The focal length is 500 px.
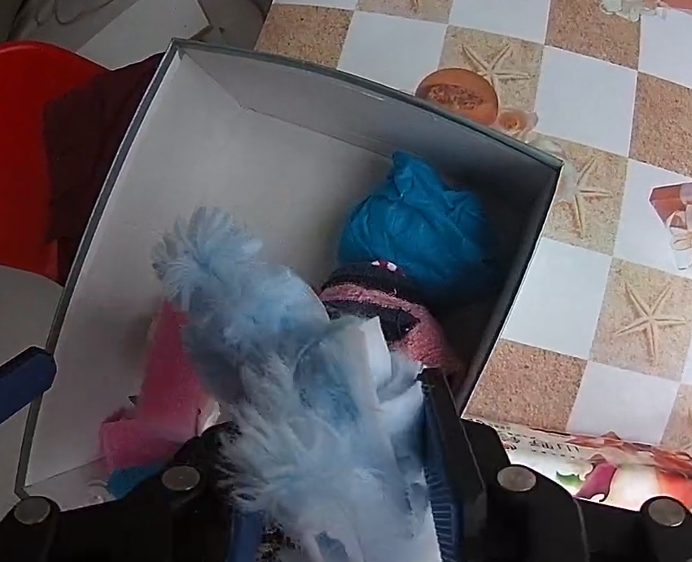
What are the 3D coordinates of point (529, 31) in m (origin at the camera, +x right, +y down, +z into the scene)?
(0.122, -0.164, 0.286)

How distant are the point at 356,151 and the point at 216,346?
197mm

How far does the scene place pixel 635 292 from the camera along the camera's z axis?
267 millimetres

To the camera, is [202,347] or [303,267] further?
[303,267]

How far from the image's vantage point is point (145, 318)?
1.056ft

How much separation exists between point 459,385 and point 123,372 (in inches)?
9.03

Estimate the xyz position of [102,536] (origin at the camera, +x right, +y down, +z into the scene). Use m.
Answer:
(-0.040, 0.043, 0.068)

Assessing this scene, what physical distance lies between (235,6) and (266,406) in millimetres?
1071

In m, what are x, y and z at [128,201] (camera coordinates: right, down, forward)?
(-0.120, -0.043, 0.256)

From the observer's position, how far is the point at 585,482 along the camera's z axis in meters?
0.21

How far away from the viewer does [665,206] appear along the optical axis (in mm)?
264

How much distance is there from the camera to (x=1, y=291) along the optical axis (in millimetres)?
1061

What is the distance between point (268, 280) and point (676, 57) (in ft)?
1.02

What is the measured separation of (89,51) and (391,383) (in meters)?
0.98

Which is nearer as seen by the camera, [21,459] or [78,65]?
[21,459]

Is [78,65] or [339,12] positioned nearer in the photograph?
[339,12]

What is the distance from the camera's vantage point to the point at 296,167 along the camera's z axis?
12.35 inches

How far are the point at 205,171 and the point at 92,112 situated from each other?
1.394 feet

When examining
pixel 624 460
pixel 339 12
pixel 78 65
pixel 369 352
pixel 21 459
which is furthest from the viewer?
pixel 78 65

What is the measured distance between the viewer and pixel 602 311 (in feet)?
0.89

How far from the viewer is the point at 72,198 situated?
63.6cm

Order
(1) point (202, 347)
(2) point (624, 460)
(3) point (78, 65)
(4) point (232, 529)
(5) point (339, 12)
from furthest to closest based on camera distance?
(3) point (78, 65)
(5) point (339, 12)
(2) point (624, 460)
(1) point (202, 347)
(4) point (232, 529)

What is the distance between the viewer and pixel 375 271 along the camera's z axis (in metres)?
0.24
